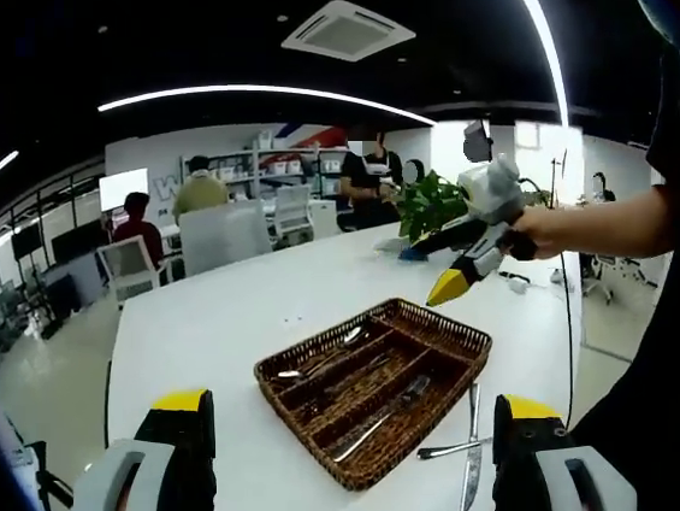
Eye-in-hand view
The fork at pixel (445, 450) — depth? 24.1 cm
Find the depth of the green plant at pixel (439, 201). 76.9 cm
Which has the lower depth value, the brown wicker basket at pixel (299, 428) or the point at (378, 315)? the brown wicker basket at pixel (299, 428)
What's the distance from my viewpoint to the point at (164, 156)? 416.3 cm
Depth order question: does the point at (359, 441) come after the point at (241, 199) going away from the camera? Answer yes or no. no
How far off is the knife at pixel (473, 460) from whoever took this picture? 21.2 cm
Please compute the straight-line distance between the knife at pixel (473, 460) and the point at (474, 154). 244.4 cm
